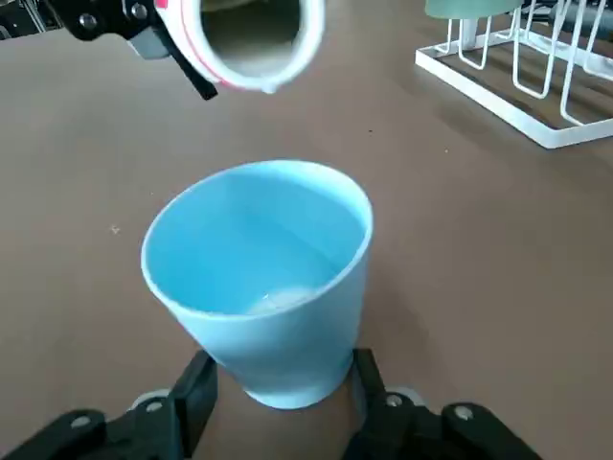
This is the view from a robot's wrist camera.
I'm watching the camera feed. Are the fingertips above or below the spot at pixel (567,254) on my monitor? The fingertips appear below the spot at pixel (567,254) in the picture.
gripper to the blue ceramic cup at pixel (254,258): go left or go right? That's left.
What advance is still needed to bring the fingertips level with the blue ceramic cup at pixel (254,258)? Approx. 16 mm.
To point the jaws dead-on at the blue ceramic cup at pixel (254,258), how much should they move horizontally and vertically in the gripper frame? Go 16 mm left and 41 mm up.
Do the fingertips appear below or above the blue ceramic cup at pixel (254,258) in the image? The fingertips appear below the blue ceramic cup at pixel (254,258) in the image.
